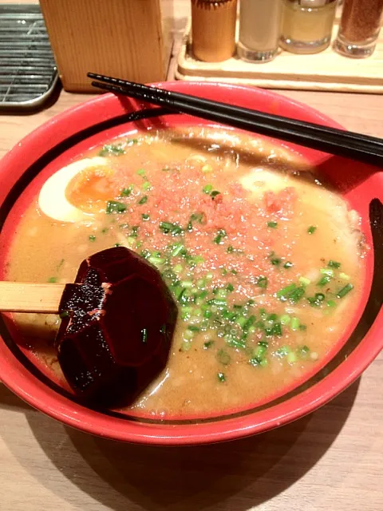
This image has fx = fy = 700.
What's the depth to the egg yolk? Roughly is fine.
By my estimate, the egg yolk is 377 millimeters from the camera.
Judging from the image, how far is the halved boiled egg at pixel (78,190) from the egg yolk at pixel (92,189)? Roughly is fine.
The Euclidean distance from the halved boiled egg at pixel (78,190) to the egg yolk at pixel (92,189) measures 7 millimeters.
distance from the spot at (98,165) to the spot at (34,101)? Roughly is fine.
Going straight from the spot at (98,165) to the spot at (34,101) covers 93 millimeters.
